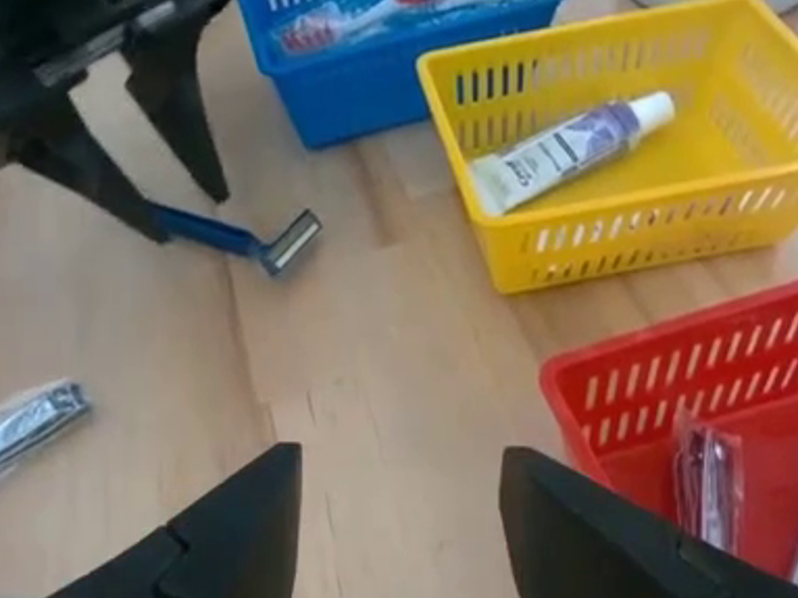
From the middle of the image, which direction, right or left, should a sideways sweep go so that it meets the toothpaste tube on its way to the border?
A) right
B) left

A) right

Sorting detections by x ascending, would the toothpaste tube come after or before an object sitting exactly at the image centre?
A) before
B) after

B) after

